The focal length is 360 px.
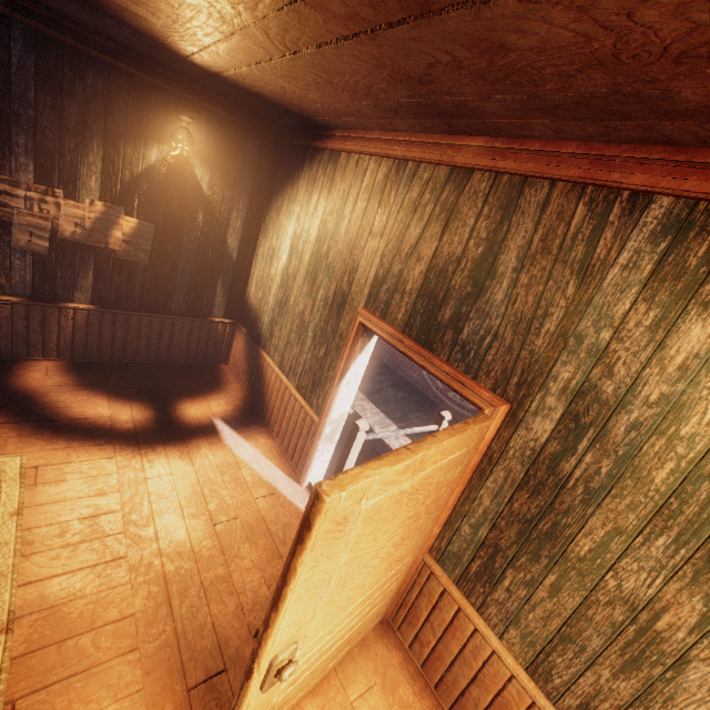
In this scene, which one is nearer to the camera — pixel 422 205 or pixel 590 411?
pixel 590 411

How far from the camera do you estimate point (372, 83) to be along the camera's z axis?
237 cm

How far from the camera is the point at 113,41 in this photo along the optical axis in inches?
149

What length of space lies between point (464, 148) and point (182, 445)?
4297 mm

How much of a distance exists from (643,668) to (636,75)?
2787mm

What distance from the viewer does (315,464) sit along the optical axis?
428cm

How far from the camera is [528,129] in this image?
2.19 meters

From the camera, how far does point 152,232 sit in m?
4.92

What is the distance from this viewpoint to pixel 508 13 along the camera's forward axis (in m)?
1.28

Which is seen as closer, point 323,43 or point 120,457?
point 323,43

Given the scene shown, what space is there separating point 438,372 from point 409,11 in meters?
2.11

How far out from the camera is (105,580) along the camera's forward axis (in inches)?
109

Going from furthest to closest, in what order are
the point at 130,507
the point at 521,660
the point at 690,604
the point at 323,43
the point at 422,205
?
the point at 130,507 > the point at 422,205 > the point at 521,660 > the point at 323,43 > the point at 690,604

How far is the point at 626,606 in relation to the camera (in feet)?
6.31

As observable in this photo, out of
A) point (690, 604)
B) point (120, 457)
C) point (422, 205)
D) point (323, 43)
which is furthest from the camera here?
point (120, 457)

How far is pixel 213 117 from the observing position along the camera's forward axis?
4.70m

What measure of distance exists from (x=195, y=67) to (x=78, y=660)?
507 centimetres

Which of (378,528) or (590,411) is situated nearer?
(378,528)

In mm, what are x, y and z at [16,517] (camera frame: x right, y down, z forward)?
(-2797, 1341, 2930)

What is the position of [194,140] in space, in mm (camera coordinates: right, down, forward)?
(-2124, -2844, 4703)

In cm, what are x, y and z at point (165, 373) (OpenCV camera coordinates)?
(-298, 29, 559)

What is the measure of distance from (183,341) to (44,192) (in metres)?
2.52

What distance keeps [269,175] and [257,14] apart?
11.8ft
